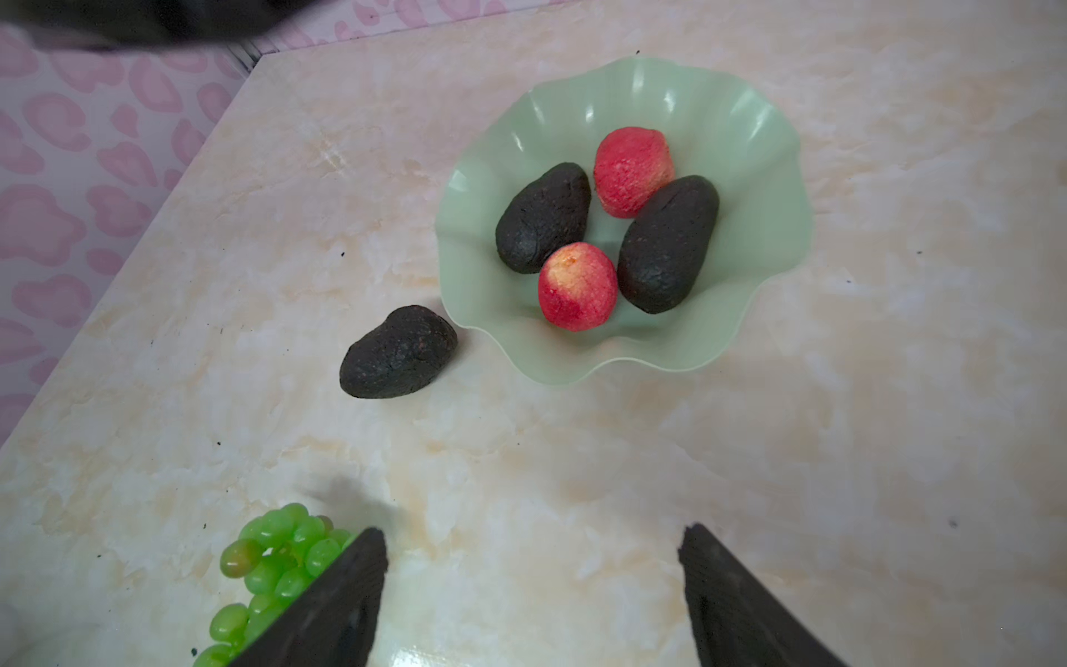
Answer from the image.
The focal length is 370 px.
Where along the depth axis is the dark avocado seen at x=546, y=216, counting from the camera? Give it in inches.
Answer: 9.9 in.
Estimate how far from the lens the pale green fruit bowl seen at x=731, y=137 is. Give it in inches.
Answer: 9.5 in.
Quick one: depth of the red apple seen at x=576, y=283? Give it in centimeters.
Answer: 22.7 cm.
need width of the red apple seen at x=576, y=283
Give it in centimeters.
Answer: 4.9 cm.
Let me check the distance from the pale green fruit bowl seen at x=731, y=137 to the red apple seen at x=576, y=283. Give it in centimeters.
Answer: 13.7 cm.
